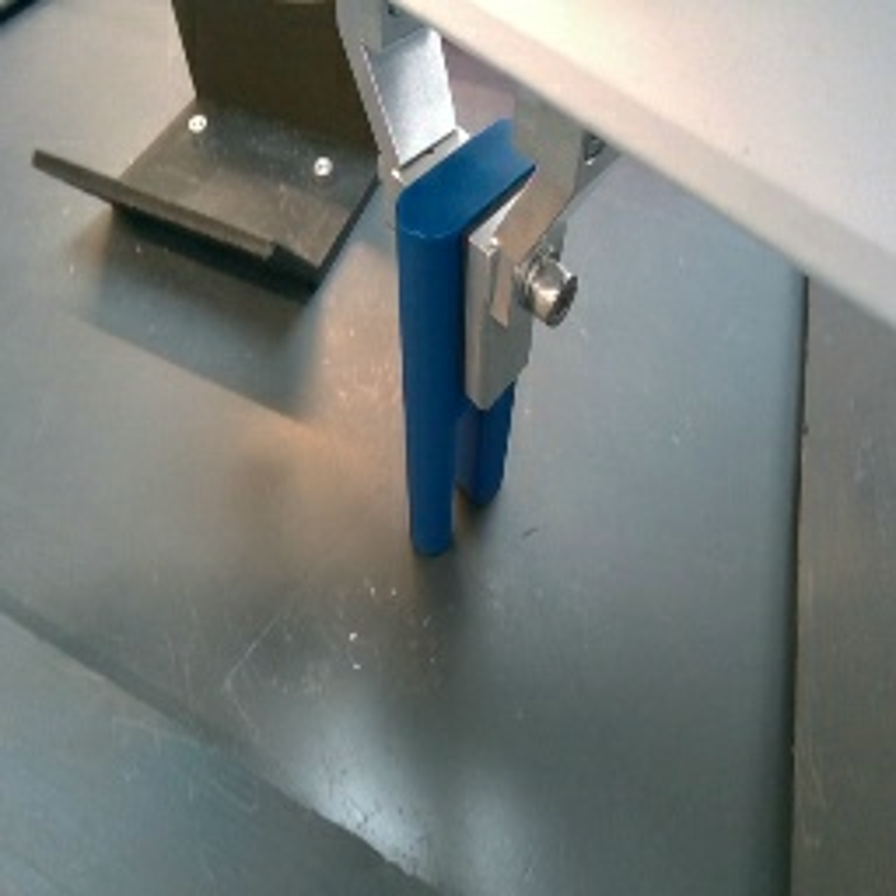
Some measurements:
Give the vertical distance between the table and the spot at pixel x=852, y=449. Its height is 2.0 cm.
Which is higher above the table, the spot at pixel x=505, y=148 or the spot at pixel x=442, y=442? It's the spot at pixel x=505, y=148.
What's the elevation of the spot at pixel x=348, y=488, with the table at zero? It's 0.0 cm up.
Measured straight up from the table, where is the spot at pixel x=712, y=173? It's 13.4 cm up.
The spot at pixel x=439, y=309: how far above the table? It's 8.2 cm up.
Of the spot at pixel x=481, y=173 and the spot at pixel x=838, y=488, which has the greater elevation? It's the spot at pixel x=481, y=173.
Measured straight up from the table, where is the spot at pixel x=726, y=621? Its height is 0.0 cm.
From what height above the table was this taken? The camera is at 17.3 cm.
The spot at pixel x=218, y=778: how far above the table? Its height is 1.6 cm.
